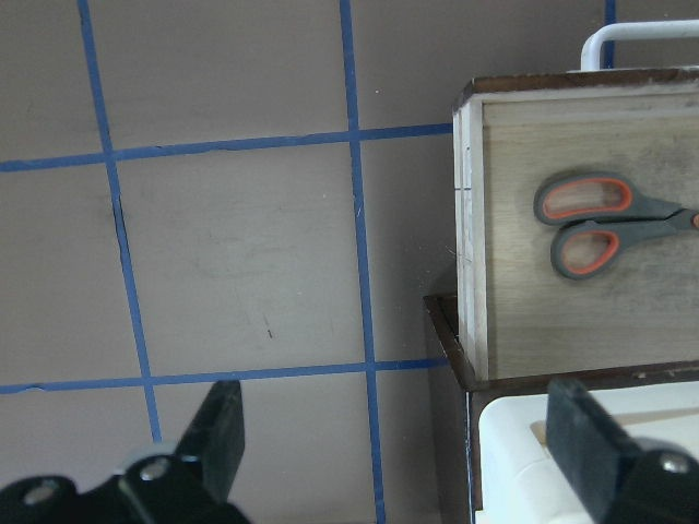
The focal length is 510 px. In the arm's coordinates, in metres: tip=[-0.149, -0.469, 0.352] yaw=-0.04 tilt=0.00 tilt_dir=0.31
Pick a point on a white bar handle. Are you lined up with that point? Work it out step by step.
White bar handle: at (673, 27)
Going straight down, the gripper lands at: (377, 227)
Offset right in the picture ≈ 0.193 m
Offset up in the picture ≈ 0.150 m
Picture right, in the arm's axes = (cos(yaw), sin(yaw)) = (cos(-0.04), sin(-0.04)) = (0.999, -0.040)
Picture up, in the arm's axes = (-sin(yaw), cos(yaw)) = (0.040, 0.999)
Move = offset right × picture right + offset up × picture up = 0.193 × (0.999, -0.040) + 0.150 × (0.040, 0.999) = (0.199, 0.142) m
New position = tip + move = (-0.149, -0.469) + (0.199, 0.142) = (0.050, -0.327) m
Distance to move = √(0.199² + 0.142²) = 0.244 m
Lined up (within 0.02 m)? 0.244 ≥ 0.02, so no
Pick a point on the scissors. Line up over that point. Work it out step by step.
Scissors: at (605, 215)
Going straight down, the gripper lands at: (377, 227)
Offset right in the picture ≈ 0.164 m
Offset up in the picture ≈ 0.026 m
Picture right, in the arm's axes = (cos(yaw), sin(yaw)) = (cos(-0.04), sin(-0.04)) = (0.999, -0.040)
Picture up, in the arm's axes = (-sin(yaw), cos(yaw)) = (0.040, 0.999)
Move = offset right × picture right + offset up × picture up = 0.164 × (0.999, -0.040) + 0.026 × (0.040, 0.999) = (0.165, 0.019) m
New position = tip + move = (-0.149, -0.469) + (0.165, 0.019) = (0.016, -0.450) m
Distance to move = √(0.165² + 0.019²) = 0.166 m
Lined up already (within 0.02 m)? 0.166 ≥ 0.02, so no
